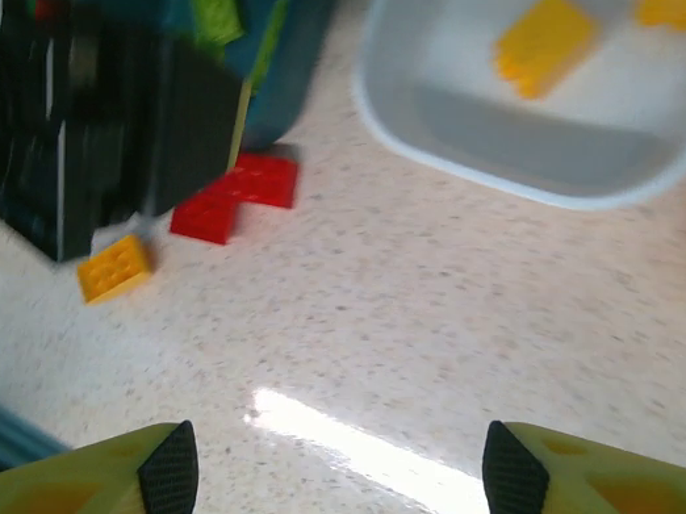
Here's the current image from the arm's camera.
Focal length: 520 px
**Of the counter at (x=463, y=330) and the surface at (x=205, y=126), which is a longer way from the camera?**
The counter at (x=463, y=330) is deeper.

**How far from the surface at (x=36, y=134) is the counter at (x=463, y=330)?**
24 cm

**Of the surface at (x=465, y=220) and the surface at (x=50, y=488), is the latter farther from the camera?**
no

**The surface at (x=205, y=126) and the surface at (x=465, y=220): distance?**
It's about 18 cm.

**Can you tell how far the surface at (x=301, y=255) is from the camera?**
Maybe 35 cm.

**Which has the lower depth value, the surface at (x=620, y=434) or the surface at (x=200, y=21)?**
The surface at (x=620, y=434).

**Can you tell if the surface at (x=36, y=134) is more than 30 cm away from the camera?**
no

